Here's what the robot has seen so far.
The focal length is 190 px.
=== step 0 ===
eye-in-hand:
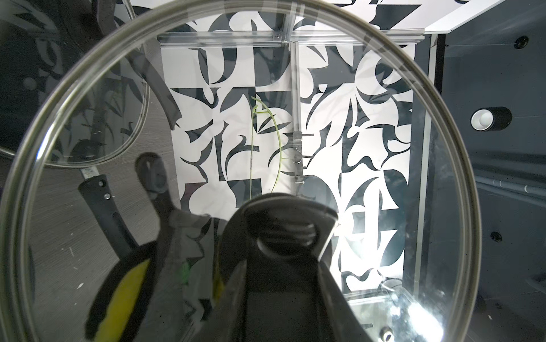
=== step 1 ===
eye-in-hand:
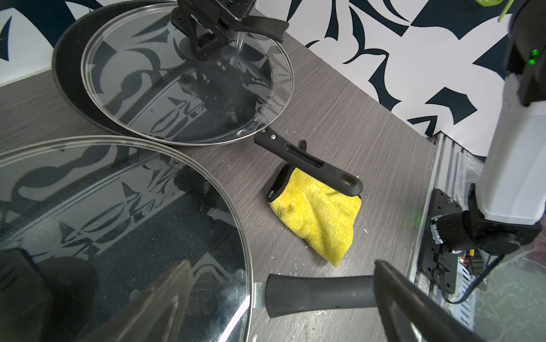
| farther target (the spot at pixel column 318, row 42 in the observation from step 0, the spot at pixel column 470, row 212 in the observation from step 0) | the spot at pixel column 318, row 42 in the observation from step 0 |
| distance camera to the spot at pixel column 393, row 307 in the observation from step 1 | 7.9 centimeters |
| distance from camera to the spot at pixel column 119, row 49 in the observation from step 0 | 11.4 centimeters |
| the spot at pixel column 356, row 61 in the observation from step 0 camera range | 71.9 centimeters |
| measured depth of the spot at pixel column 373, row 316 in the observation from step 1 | 29.6 centimeters |
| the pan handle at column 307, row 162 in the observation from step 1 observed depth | 24.8 centimeters |
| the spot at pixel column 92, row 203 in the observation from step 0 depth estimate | 24.7 centimeters |
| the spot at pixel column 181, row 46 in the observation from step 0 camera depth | 66.0 centimeters |
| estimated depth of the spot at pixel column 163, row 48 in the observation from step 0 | 65.8 centimeters |
